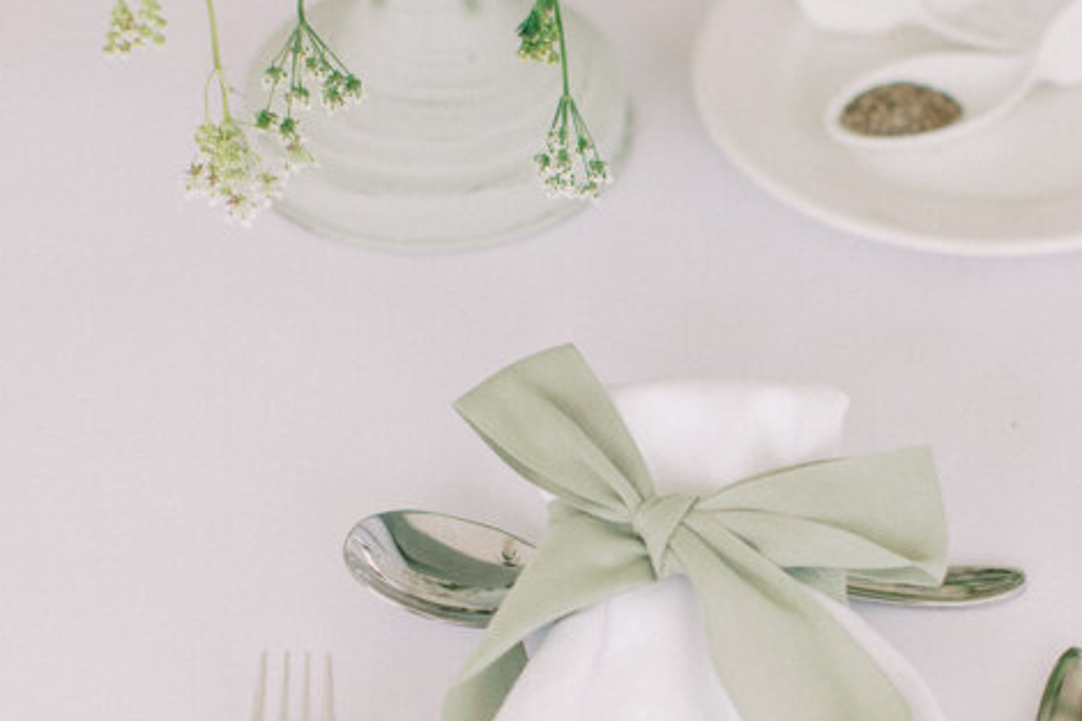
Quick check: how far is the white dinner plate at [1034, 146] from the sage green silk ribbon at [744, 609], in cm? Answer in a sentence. The estimated distance from the sage green silk ribbon at [744, 609] to the white dinner plate at [1034, 146] is 26.1 centimetres.
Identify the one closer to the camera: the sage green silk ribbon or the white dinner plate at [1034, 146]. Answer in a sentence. Measured from the camera, the closer of the sage green silk ribbon and the white dinner plate at [1034, 146] is the sage green silk ribbon.
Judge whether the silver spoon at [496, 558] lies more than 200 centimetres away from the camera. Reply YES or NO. NO
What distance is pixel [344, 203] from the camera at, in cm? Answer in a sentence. The camera depth at pixel [344, 203] is 98.9 centimetres.
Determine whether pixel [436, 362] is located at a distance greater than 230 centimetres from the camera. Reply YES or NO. NO
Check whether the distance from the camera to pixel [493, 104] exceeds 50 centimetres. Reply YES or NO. YES
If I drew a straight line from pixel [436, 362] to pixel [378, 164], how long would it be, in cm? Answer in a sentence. From pixel [436, 362] to pixel [378, 164] it is 8.1 centimetres.
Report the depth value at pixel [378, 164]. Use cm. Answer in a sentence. Relative to the camera, pixel [378, 164] sits at a depth of 99.2 centimetres.
